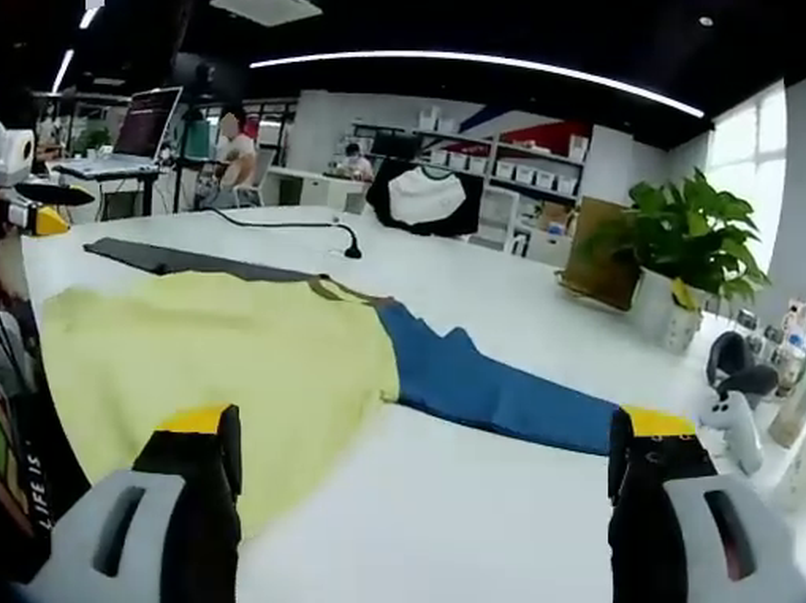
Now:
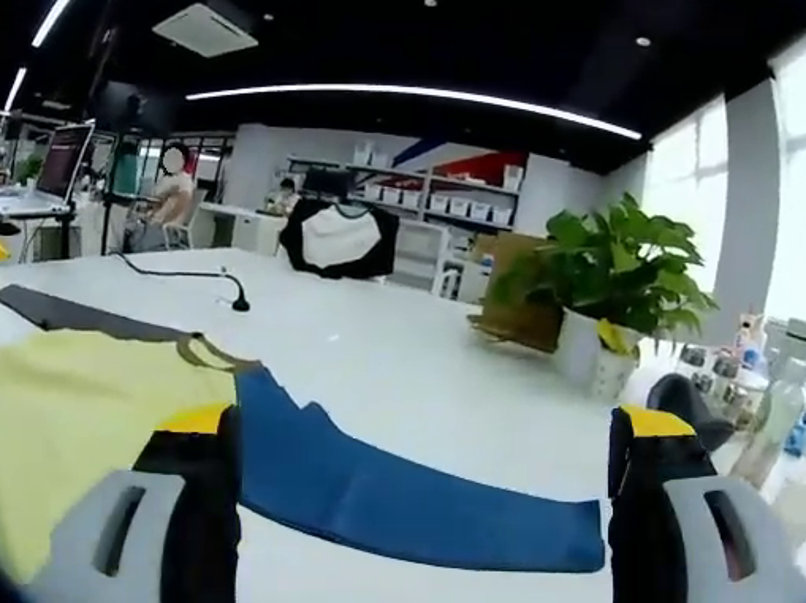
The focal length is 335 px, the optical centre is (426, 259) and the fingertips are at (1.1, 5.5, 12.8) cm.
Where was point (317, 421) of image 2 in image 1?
[463, 343]
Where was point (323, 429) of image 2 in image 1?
[469, 350]
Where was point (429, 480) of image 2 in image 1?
[566, 395]
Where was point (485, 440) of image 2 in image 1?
[589, 368]
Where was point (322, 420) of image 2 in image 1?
[467, 343]
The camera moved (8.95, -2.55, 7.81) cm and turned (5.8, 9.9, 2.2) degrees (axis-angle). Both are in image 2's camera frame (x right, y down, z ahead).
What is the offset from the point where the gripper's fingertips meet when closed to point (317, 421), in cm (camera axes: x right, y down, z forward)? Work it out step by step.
In image 1: (463, 343)
Lens distortion: too large to triangulate
Estimated depth ~ 29.3 cm
Right of the camera ~ -10.8 cm
Down from the camera ~ 16.2 cm
From the fingertips = (right, down, depth) - fingertips = (-10.8, 16.2, 29.3) - (1.1, 5.5, 12.8) = (-11.9, 10.7, 16.5) cm
Between the fingers? no
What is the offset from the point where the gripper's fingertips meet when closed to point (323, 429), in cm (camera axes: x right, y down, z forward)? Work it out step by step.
In image 1: (469, 350)
Lens distortion: too large to triangulate
Estimated depth ~ 28.9 cm
Right of the camera ~ -10.1 cm
Down from the camera ~ 16.8 cm
From the fingertips = (right, down, depth) - fingertips = (-10.1, 16.8, 28.9) - (1.1, 5.5, 12.8) = (-11.2, 11.3, 16.1) cm
Between the fingers? no
